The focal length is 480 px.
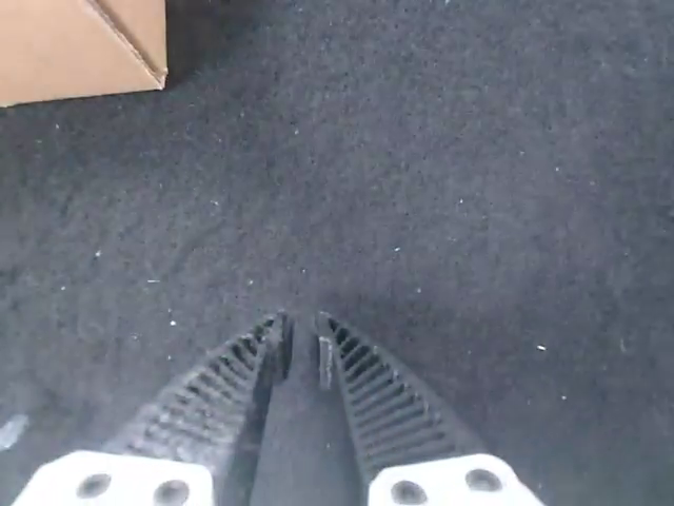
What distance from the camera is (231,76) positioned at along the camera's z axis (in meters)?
0.155

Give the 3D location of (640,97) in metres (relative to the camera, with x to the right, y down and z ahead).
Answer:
(0.093, -0.045, 0.143)

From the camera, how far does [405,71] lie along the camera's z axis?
0.496ft

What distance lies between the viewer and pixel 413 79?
151 millimetres

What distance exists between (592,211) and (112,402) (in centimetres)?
15.1

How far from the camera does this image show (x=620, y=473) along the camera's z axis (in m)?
0.126

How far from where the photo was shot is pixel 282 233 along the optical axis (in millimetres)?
149

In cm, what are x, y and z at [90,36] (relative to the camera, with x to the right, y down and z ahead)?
(-6.3, -5.5, 12.6)

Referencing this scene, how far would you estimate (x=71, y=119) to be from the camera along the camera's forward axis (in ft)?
0.498

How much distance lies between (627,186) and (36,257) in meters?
0.177

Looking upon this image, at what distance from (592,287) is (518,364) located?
34mm

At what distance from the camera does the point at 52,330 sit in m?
0.143

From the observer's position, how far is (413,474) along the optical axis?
76mm

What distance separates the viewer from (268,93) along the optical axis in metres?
0.154

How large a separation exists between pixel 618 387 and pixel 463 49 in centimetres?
10.8

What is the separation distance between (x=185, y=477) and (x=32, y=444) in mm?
92

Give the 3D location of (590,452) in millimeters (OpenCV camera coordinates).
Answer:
(69, 54, 127)

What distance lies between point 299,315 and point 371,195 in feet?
0.135
